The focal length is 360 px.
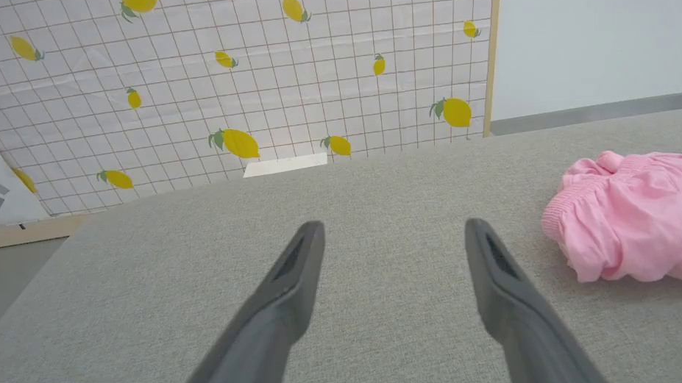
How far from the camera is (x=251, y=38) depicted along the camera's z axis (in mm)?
843

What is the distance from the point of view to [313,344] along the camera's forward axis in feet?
0.820

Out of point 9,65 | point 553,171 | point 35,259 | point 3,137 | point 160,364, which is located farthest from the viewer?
point 35,259

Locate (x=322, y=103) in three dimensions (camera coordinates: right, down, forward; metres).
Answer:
(-0.044, -0.227, 0.933)

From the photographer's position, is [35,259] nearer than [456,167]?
No

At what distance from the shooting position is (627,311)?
22.6 cm

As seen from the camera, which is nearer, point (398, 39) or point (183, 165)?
point (398, 39)

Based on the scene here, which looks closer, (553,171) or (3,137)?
(553,171)

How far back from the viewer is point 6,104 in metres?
0.886

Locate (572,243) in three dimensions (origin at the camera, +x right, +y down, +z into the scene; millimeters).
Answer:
(159, 35, 227)

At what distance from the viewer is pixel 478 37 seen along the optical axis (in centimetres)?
86.7

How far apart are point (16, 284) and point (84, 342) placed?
3.061 feet

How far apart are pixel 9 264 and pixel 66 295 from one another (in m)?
0.967

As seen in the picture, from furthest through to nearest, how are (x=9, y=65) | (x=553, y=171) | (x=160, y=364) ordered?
(x=9, y=65), (x=553, y=171), (x=160, y=364)

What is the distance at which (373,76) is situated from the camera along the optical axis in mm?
905

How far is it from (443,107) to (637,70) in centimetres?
77.5

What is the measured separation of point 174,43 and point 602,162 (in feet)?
2.835

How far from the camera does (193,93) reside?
2.959 ft

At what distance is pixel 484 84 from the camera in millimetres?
929

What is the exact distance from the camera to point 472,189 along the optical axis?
372 millimetres

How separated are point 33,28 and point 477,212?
0.981 m

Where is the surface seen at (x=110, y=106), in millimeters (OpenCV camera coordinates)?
(-543, -202, 906)

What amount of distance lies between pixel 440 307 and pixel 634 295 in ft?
0.470
